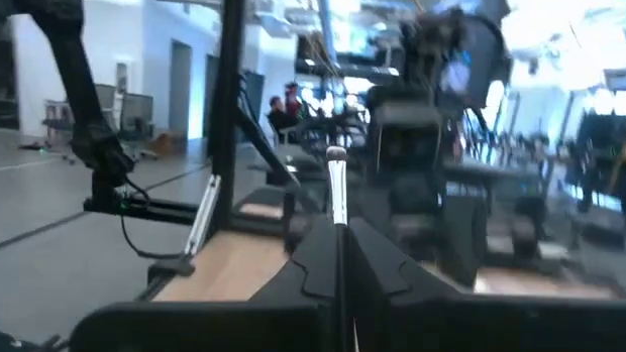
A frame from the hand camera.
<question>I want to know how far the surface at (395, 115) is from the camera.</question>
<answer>Around 10 inches</answer>
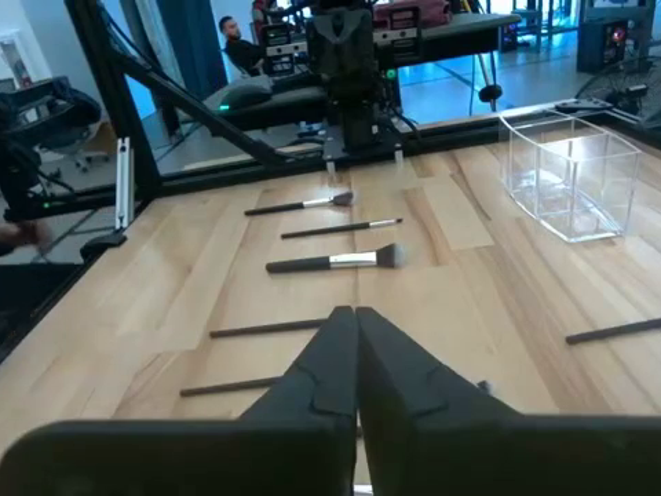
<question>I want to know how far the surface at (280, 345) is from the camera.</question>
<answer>Around 14 inches</answer>
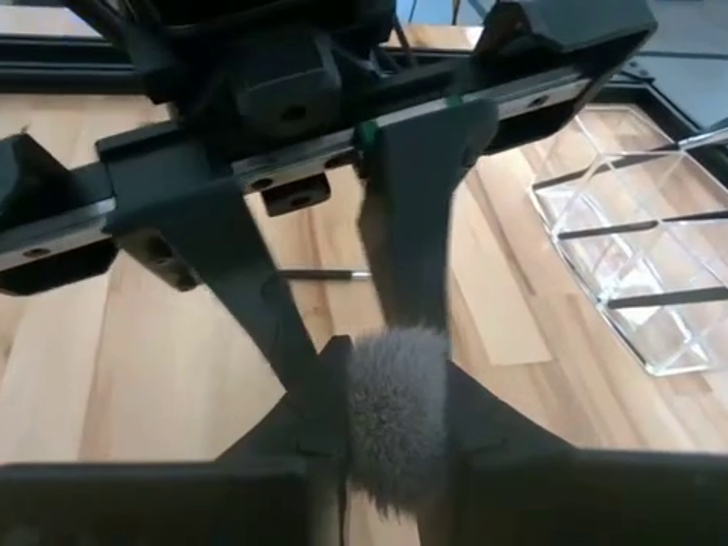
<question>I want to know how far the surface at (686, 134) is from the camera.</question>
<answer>Around 20 inches</answer>
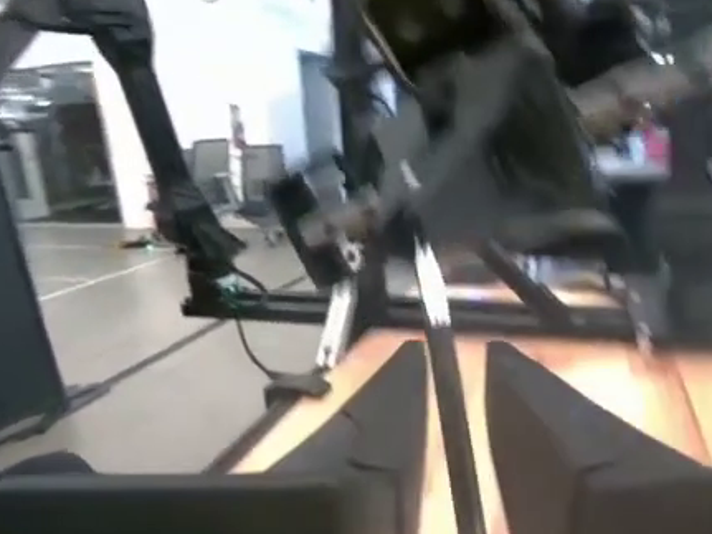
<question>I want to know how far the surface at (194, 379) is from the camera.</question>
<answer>Around 98 inches</answer>
